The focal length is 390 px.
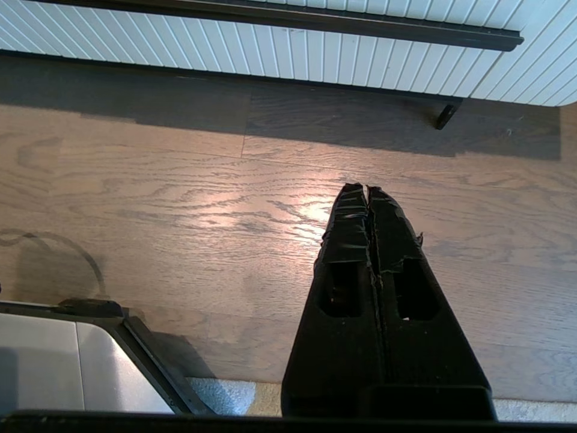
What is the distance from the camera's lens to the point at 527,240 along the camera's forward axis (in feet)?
1.982

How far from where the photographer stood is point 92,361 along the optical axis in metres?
0.381

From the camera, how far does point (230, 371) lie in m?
0.603

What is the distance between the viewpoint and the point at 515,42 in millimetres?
393

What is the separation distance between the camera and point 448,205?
0.625 meters

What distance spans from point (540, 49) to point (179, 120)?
554mm

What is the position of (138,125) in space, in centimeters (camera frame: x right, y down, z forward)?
(-25.7, -15.7, 69.6)

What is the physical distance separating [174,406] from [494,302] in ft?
1.605

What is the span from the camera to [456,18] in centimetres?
39.1

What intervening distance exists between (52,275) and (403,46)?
0.629 m

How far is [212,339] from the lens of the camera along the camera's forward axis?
0.617 meters

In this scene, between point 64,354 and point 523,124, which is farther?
point 523,124

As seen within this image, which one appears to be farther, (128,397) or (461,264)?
(461,264)

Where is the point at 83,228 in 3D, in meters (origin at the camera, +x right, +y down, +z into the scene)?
(-0.335, 0.019, 0.667)

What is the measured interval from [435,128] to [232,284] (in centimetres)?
43.5

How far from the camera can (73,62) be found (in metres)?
0.715

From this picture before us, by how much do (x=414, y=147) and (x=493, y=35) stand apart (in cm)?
26.9

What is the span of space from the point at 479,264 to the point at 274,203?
13.93 inches

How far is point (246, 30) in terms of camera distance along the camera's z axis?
47.3 centimetres

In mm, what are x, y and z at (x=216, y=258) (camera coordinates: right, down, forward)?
(-115, 69, 642)

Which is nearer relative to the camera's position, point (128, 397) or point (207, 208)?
point (128, 397)
